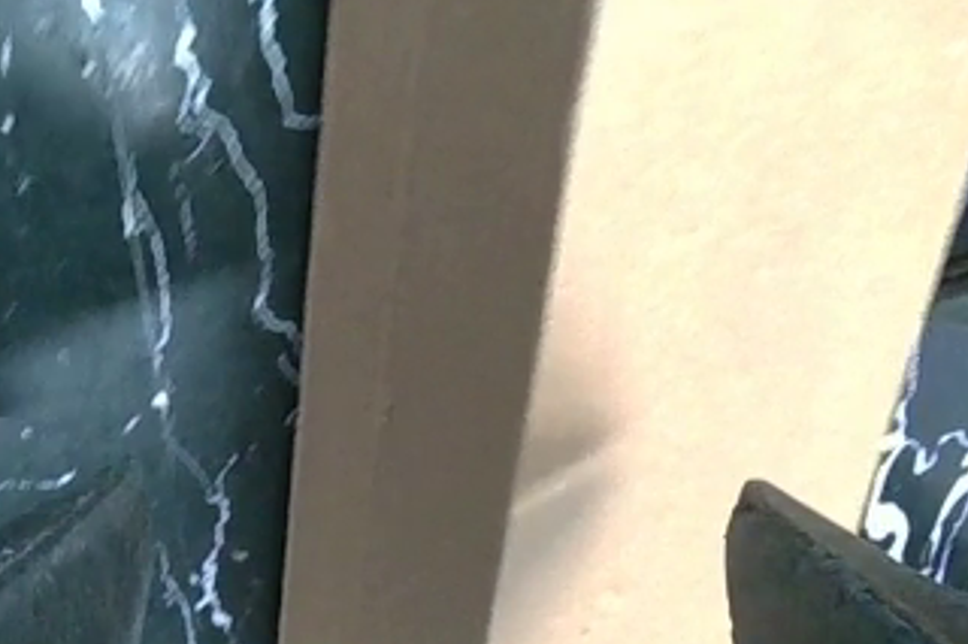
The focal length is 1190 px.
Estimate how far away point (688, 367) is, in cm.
16.4
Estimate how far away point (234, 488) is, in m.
0.19
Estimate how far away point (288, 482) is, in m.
0.20
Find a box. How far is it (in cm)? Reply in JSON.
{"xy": [654, 119], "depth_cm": 13.9}
